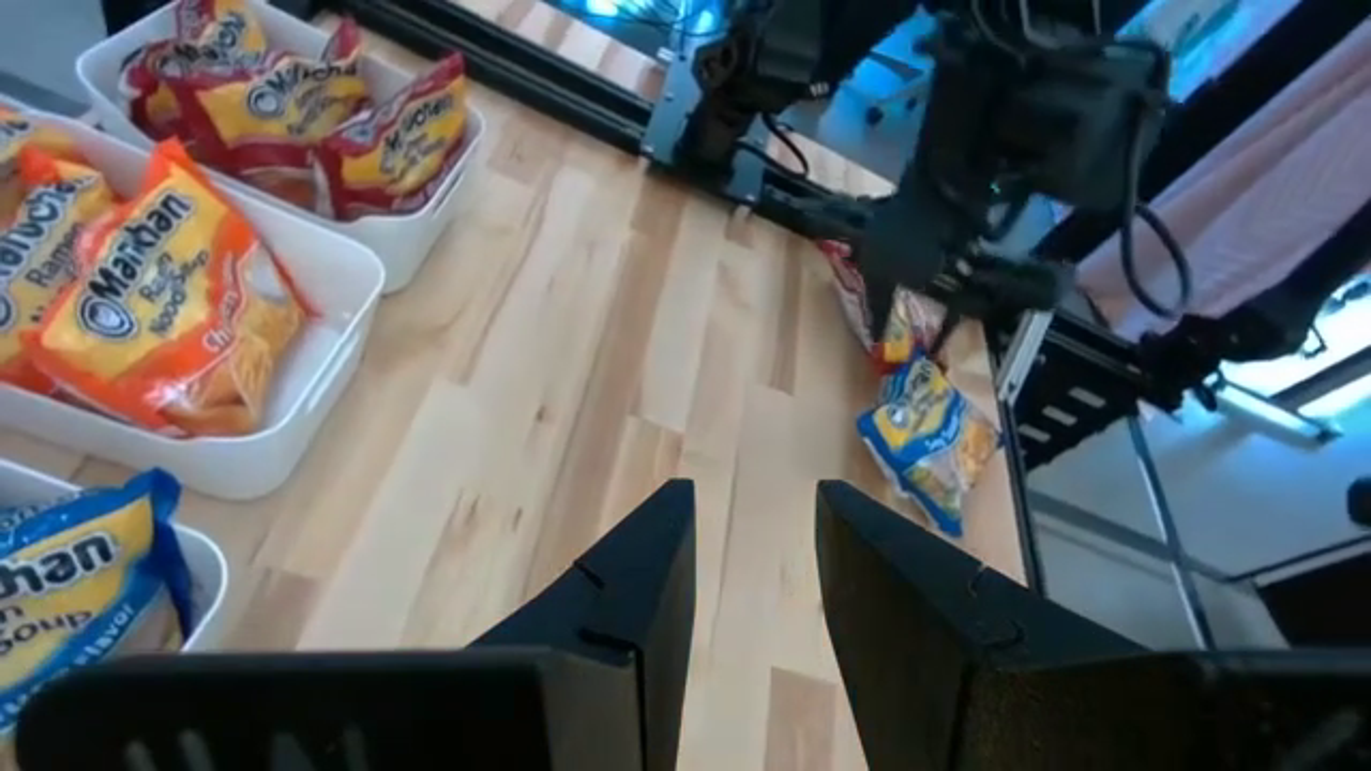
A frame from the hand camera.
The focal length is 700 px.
Q1. In camera depth, does carrying the blue Maruchan noodle packet at 930,437 to the orange-red packet at 163,333 take it farther from the lens or closer to the lens?
1) closer 2) farther
A1. 1

Q2. Does the blue Maruchan noodle packet at 930,437 measure under 0.07 meters across?
1) No 2) Yes
A2. 1

Q3. Horizontally in the photo, is the path from the orange-red packet at 163,333 to the blue Maruchan noodle packet at 930,437 to the right or to the left?
1) left 2) right
A3. 2

